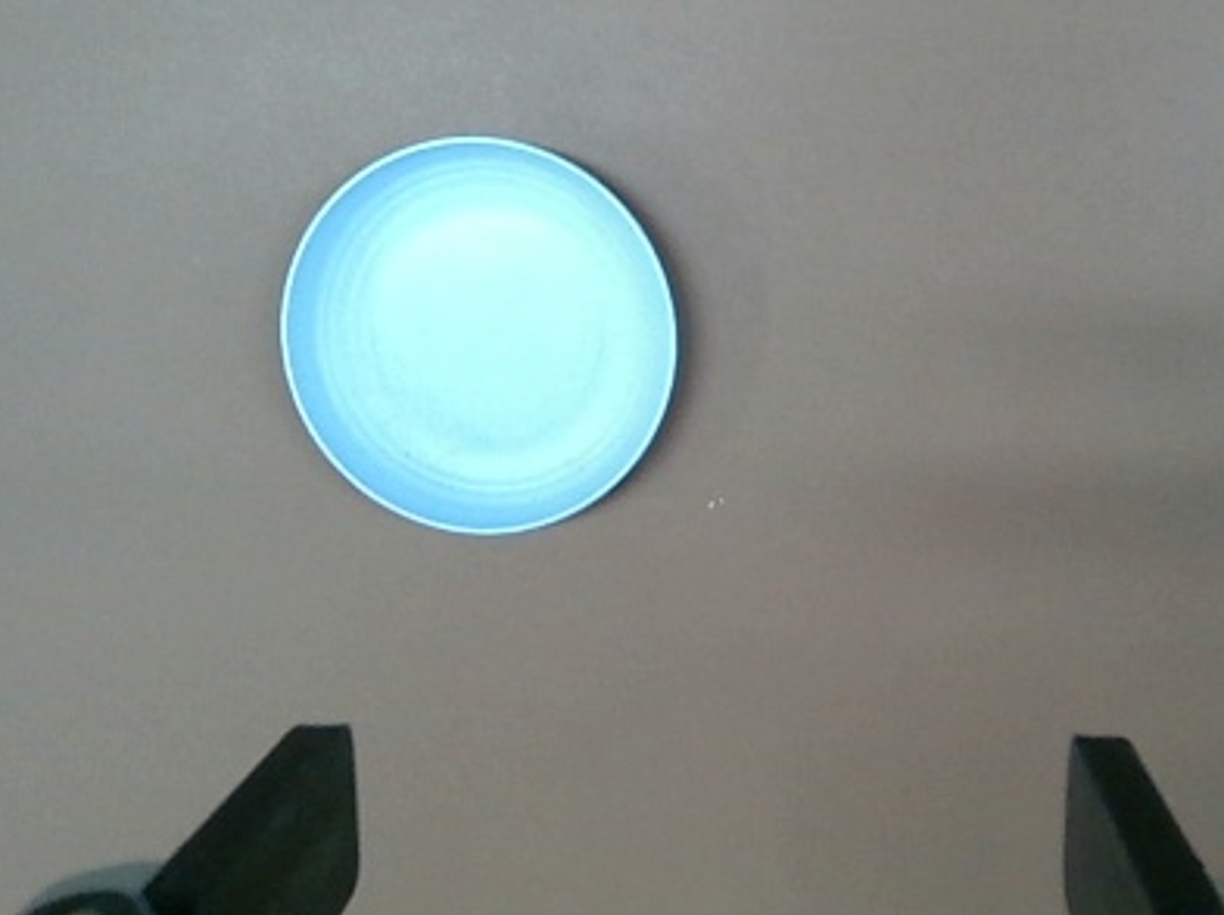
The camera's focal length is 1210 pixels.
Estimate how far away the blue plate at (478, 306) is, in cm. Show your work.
Physical size: about 19.7 cm
Opposite edges: (478, 138), (478, 530)
Size in pixels = 530 - 138 = 392 px
Distance = focal length * physical size / size in pixels = 1210 * 19.7 / 392 = 60.8 cm
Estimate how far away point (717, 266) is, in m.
0.613
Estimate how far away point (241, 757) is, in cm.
65.9
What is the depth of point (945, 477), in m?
0.623
